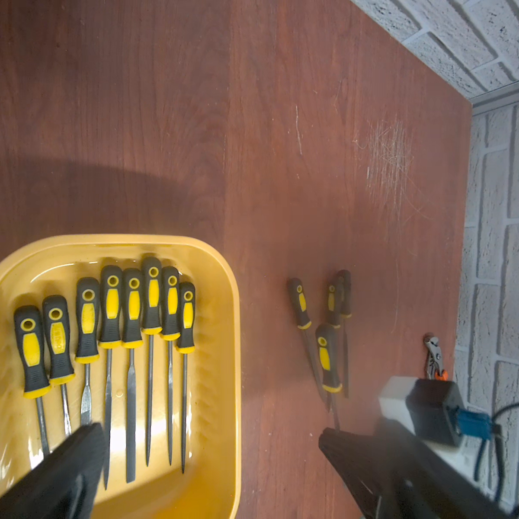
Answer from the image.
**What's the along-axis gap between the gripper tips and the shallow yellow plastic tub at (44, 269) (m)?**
About 0.129 metres along the axis.

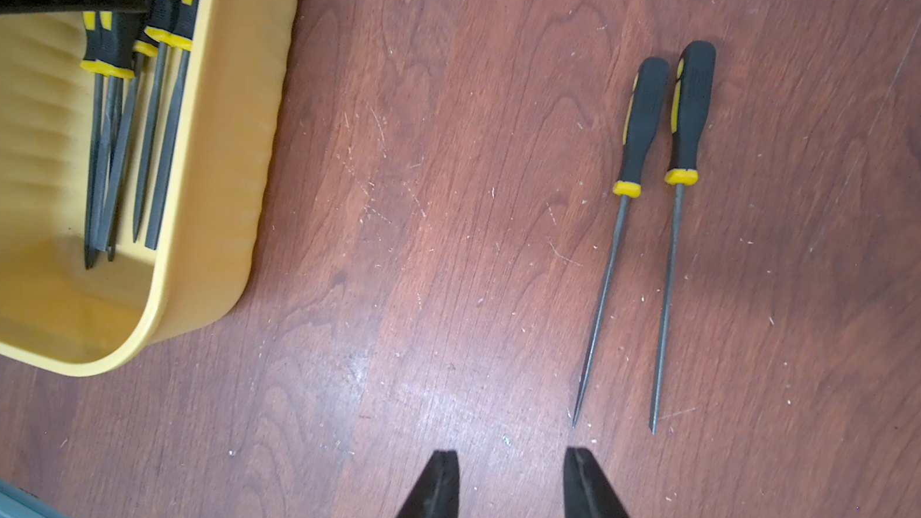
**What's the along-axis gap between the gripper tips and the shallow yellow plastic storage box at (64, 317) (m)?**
About 0.115 metres along the axis.

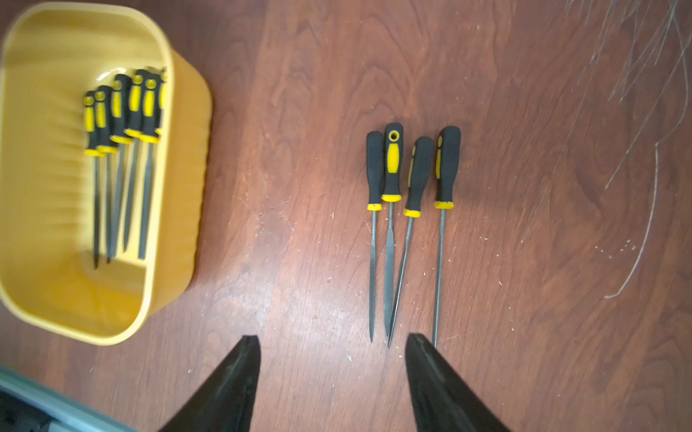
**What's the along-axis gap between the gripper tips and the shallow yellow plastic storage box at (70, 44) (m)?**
About 0.197 metres along the axis.

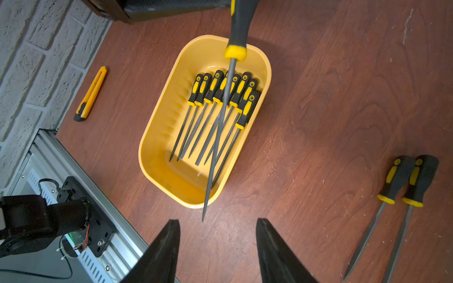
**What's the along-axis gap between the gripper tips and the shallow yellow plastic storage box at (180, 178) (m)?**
About 0.177 metres along the axis.

